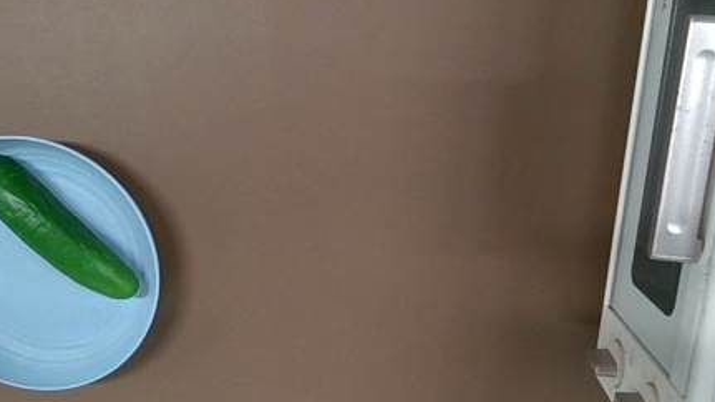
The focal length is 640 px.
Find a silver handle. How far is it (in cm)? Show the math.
Location: (710, 34)
Opposite edges: (672, 134), (714, 142)
Size in the image = sqrt((714 - 672)^2 + (142 - 134)^2) = 43 px
Real size: about 2.2 cm
Depth = focal length * real size / size in the image = 640 * 2.2 / 43 = 32.7 cm
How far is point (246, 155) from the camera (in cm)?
54.0
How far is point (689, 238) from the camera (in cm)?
35.5
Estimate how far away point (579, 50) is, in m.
0.52
